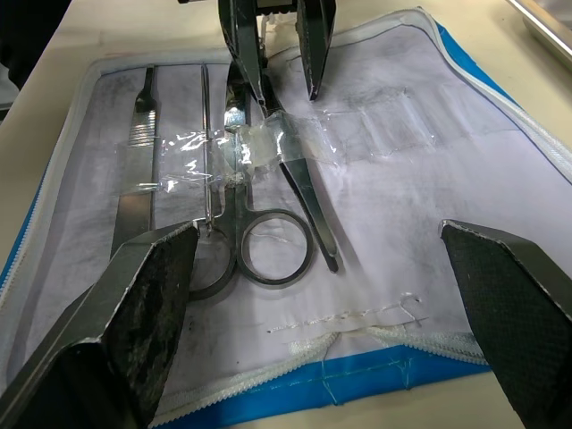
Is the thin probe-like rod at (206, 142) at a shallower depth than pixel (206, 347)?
No.
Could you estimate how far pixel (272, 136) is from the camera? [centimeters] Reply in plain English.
The estimated depth of pixel (272, 136) from the camera is 12.9 centimeters.
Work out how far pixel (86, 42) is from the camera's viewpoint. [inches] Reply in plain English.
The distance between the lens and pixel (86, 42) is 8.3 inches.
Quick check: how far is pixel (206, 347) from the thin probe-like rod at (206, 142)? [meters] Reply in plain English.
The estimated distance from the thin probe-like rod at (206, 142) to pixel (206, 347) is 0.074 meters.
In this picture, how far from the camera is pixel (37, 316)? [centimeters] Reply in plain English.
Seen from the camera, pixel (37, 316) lies at a depth of 8.8 centimeters.
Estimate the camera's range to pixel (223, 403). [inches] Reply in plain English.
The camera sees pixel (223, 403) at a depth of 3.1 inches.
